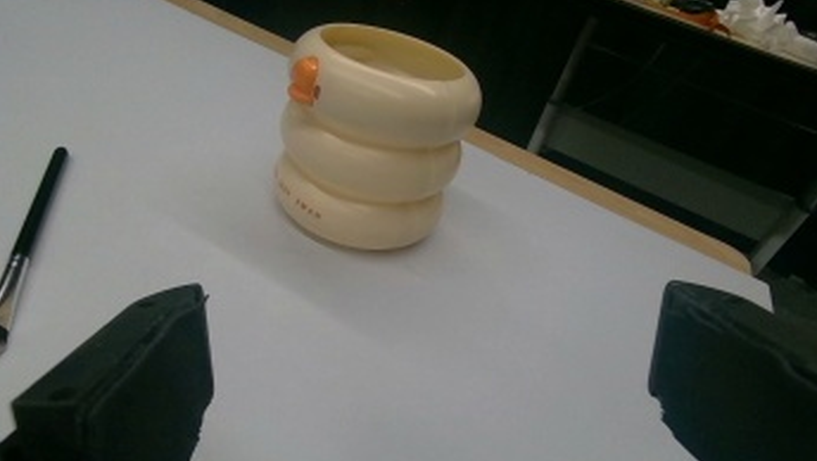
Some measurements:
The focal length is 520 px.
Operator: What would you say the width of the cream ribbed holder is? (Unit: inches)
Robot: 3.7
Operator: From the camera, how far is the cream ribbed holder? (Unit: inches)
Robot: 9.3
